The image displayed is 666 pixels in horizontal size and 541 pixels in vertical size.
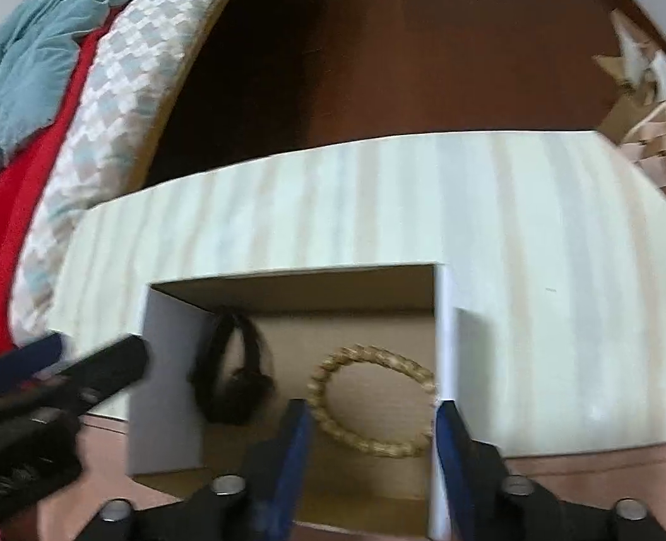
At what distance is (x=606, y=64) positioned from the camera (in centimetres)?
52.4

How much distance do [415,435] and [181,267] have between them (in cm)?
22.4

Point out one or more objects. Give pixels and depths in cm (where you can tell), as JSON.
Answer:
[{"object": "black wristband", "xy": [232, 380], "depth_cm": 22.1}, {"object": "tan bead bracelet", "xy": [372, 407]}, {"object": "open cardboard box", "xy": [166, 394], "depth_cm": 22.3}]

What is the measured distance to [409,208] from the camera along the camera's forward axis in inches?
10.02

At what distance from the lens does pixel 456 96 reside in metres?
0.827

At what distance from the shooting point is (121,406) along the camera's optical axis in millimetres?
285

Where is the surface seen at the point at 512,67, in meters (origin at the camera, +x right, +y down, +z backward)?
(0.432, -0.524, -0.809)

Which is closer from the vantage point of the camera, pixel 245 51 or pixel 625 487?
pixel 625 487

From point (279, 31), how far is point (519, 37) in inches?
30.57

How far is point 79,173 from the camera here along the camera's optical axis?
0.432 m

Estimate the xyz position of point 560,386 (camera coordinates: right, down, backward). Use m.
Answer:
(0.127, 0.063, -0.184)

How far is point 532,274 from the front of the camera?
211mm

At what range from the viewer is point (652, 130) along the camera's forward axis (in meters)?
0.399

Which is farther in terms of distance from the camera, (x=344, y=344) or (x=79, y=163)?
(x=79, y=163)

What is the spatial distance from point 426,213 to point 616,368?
155 millimetres

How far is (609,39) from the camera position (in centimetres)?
75.2

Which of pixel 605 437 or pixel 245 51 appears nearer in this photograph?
pixel 605 437

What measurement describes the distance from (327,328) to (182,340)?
0.319 feet
